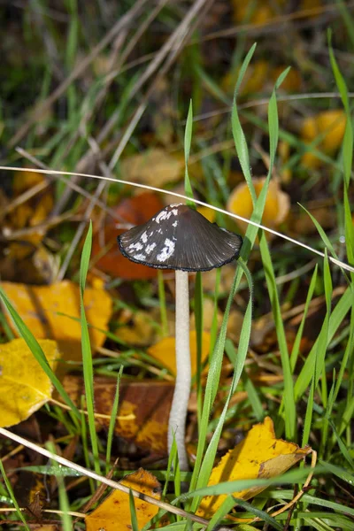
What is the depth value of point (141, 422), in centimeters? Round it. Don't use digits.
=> fifty centimetres
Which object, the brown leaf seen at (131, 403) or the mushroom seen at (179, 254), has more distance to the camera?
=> the brown leaf
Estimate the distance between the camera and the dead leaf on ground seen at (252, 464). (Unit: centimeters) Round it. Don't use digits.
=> forty-three centimetres
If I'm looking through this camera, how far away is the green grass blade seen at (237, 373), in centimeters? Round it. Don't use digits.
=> forty-one centimetres
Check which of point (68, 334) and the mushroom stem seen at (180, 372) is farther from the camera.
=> point (68, 334)
